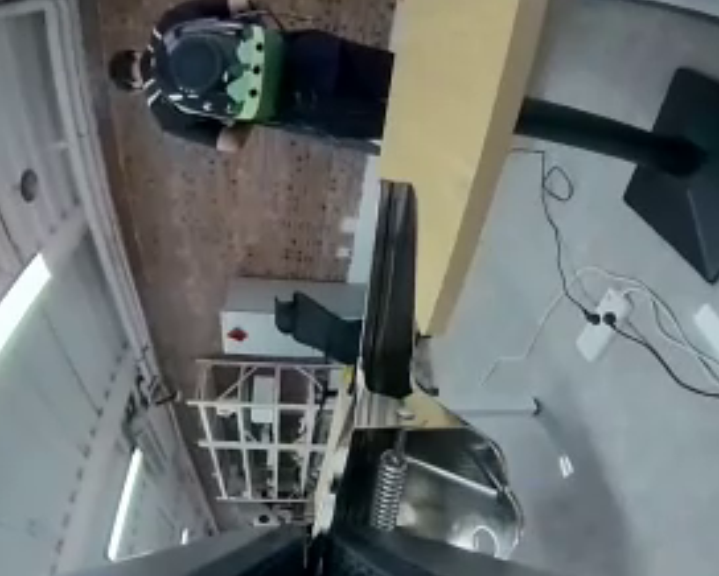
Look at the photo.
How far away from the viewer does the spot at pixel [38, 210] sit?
I'd say 2.51 meters.
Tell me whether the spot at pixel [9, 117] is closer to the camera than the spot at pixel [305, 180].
yes
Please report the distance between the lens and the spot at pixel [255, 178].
Maybe 3.25 meters.
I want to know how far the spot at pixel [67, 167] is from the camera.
Somewhere near 2.79 meters.
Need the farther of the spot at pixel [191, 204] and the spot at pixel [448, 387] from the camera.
The spot at pixel [191, 204], it's more distant.
